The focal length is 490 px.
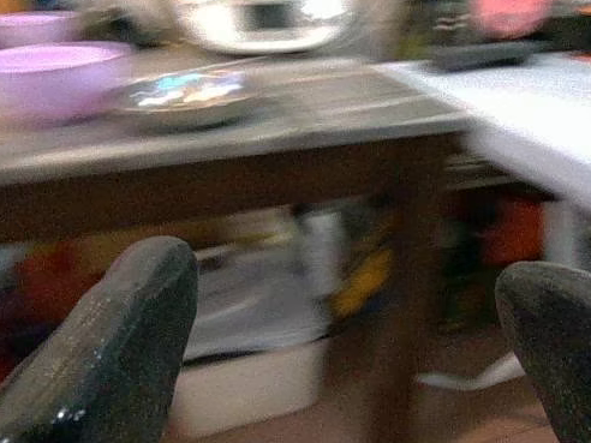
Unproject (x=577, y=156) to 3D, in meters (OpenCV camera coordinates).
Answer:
(0.265, -0.061, 0.443)

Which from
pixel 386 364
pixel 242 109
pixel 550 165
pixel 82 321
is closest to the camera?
pixel 82 321

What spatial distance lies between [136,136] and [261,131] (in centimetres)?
12.7

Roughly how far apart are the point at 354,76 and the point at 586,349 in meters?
0.741

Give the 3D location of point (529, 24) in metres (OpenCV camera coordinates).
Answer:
(0.421, -0.355, 0.859)

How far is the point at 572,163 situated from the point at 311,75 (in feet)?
1.473

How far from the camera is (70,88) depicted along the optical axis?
1.680ft

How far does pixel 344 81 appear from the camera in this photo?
2.433 feet

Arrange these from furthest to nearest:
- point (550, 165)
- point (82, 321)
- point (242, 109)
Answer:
point (242, 109), point (550, 165), point (82, 321)

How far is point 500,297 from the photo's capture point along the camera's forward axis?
10.2 centimetres

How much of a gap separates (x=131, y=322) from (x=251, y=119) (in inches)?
20.01

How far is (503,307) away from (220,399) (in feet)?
3.188

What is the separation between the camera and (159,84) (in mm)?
593

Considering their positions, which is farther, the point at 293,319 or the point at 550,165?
the point at 293,319

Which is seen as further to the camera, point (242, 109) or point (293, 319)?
point (293, 319)

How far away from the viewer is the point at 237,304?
0.984 metres

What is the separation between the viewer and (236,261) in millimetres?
1110

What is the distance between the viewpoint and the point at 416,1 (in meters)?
0.978

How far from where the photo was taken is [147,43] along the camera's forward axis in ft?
3.206

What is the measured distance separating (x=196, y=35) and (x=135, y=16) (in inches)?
8.99

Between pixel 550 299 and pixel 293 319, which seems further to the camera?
pixel 293 319

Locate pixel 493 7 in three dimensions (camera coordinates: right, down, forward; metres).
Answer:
(0.337, -0.364, 0.817)

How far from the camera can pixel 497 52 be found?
0.795 meters
